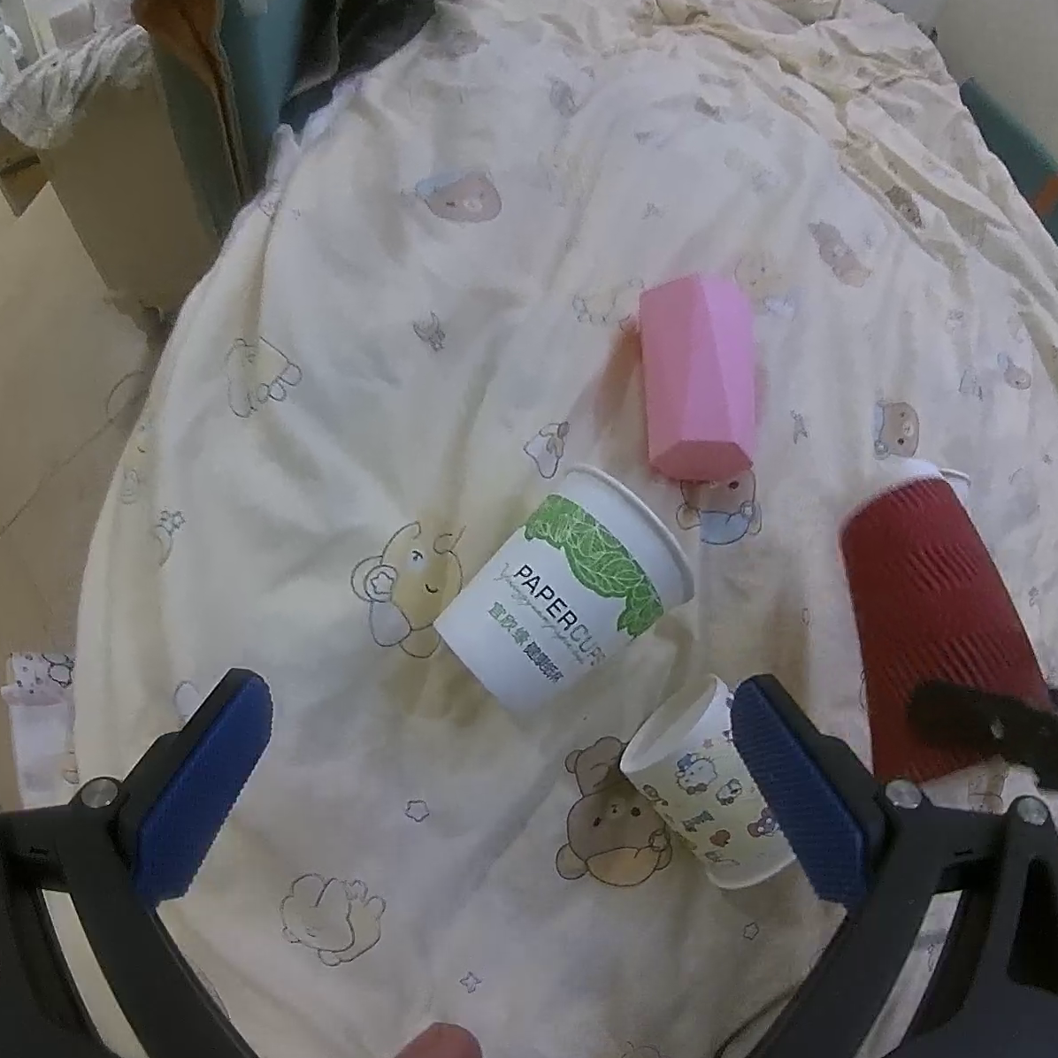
A curtain is lowered over the photo from its top edge. Which of the white-and-green paper cup seen at column 568, row 586 or the pink faceted cup seen at column 701, row 379 gets covered first? -> the pink faceted cup
Compared with panning right, does panning the camera left carry more or less chance of the small cartoon-print cup seen at column 709, row 794 blocking the middle of the view? -> less
